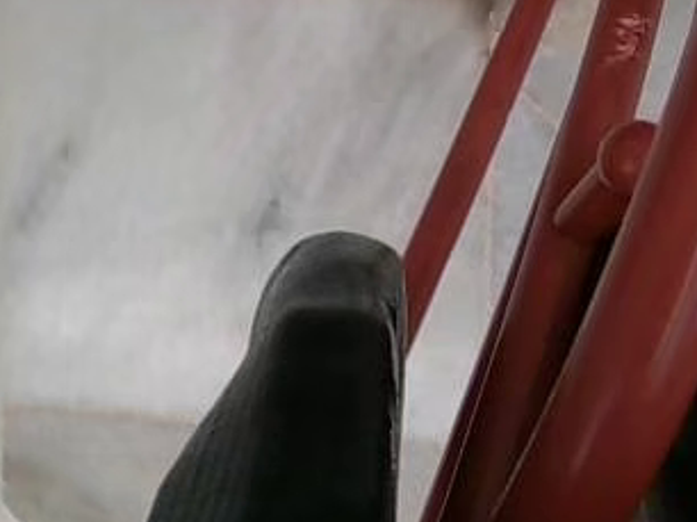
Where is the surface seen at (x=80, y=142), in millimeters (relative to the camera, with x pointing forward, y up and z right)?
(682, 87, -192)

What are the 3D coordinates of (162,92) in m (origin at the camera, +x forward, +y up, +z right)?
(0.662, 0.121, -0.130)

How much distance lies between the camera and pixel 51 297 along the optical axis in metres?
0.711

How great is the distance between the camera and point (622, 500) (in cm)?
6.0

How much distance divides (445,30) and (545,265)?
55.3 centimetres

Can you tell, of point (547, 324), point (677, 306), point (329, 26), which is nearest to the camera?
point (677, 306)

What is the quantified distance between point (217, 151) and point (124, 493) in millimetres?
275

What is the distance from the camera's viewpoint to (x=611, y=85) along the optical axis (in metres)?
0.098

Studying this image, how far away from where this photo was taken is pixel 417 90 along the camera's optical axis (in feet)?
2.050

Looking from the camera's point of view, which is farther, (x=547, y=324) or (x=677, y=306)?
(x=547, y=324)

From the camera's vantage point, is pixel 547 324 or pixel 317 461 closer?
pixel 317 461

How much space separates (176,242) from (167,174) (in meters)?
0.050

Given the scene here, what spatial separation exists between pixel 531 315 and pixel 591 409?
25mm

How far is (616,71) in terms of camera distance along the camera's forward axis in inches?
3.91

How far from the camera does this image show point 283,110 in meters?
0.647

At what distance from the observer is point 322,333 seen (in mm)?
69

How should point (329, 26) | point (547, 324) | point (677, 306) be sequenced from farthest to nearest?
point (329, 26), point (547, 324), point (677, 306)

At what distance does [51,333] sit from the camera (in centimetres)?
71.6

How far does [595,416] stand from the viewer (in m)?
0.059

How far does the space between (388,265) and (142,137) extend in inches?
24.20

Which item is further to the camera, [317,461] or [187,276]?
[187,276]

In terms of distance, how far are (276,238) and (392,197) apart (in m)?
0.089

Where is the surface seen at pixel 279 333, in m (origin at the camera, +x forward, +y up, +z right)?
(0.072, -0.005, -0.005)
